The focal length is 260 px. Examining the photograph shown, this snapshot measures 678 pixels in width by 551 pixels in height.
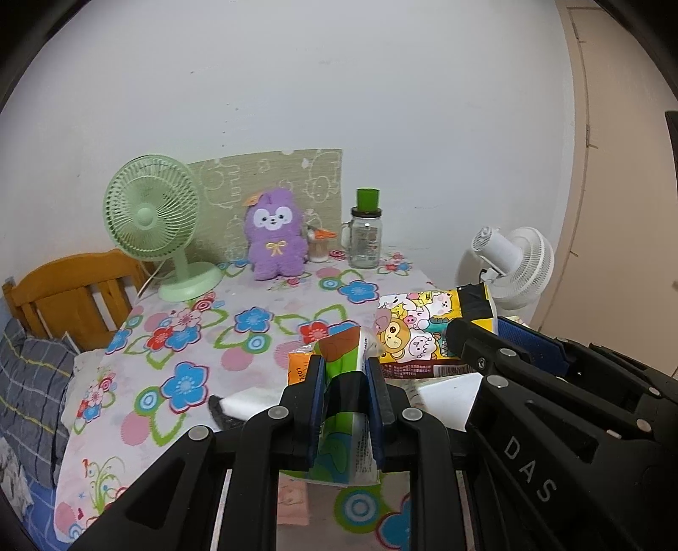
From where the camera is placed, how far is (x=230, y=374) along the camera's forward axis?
34.1cm

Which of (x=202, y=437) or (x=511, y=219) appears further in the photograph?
(x=511, y=219)

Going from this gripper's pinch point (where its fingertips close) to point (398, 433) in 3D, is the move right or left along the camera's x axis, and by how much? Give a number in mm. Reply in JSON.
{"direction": "right", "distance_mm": 18}

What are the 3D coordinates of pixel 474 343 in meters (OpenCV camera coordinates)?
(0.058, 0.021, 0.104)

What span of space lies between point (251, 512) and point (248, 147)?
0.682 meters

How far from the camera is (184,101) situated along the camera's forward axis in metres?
0.420

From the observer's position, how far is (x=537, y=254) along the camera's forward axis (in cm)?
60.7

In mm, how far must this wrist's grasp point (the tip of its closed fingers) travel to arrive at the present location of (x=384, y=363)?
27

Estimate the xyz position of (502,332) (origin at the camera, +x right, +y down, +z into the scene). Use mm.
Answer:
(91, 20, 126)

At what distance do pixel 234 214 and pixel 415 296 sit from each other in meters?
0.607

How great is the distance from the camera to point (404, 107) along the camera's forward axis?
0.559m

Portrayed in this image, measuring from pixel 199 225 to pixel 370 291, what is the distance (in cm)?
48.0

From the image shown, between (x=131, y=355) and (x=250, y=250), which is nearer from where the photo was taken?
(x=131, y=355)

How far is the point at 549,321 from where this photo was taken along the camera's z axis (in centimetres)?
100.6

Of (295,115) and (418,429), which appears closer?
(418,429)

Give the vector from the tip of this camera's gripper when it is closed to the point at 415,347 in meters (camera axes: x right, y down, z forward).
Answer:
(0.041, -0.006, 0.009)

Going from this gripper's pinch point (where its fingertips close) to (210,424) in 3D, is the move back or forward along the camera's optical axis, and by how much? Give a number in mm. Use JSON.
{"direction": "forward", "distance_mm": 138}

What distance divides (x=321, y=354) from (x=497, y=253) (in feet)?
2.420

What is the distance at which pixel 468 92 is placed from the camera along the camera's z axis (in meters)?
0.548

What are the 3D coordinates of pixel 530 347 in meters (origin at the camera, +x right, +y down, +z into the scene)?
(0.097, 0.026, 0.107)

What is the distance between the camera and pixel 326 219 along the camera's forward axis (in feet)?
2.262

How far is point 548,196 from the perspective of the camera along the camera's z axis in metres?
0.793

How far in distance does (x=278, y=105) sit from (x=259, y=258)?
0.387 metres

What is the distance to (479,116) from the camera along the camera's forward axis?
595 mm

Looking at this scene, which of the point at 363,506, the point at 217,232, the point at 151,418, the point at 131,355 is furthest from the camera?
the point at 217,232

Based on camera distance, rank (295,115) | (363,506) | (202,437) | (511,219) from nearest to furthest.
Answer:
(202,437) → (363,506) → (295,115) → (511,219)

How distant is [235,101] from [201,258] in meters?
0.432
